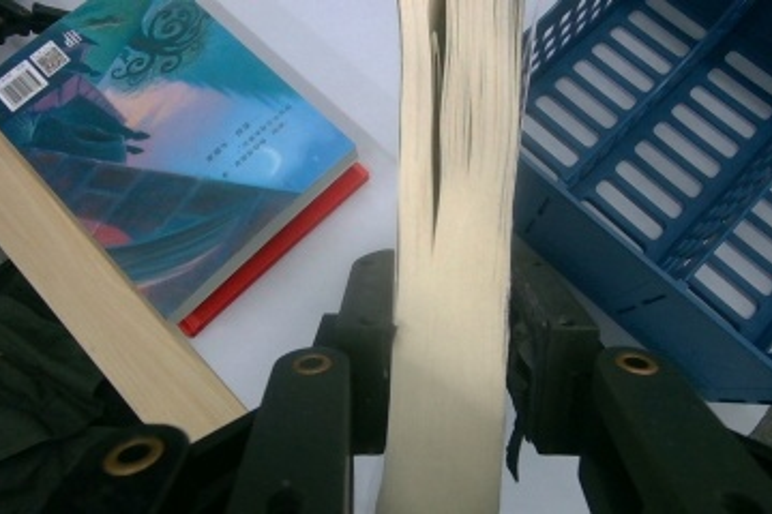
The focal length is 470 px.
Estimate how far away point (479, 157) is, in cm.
8.0
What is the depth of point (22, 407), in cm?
38.1
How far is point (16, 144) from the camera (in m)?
0.327
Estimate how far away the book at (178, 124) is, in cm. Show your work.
Real span ≈ 16.4 cm
Edge pixels: (78, 216), (255, 56)
Span in pixels = √((255 - 78)² + (216 - 56)²) = 239 px
Distance from the camera = focal length × real span / span in pixels = 470 × 16.4 / 239 = 32.3 cm
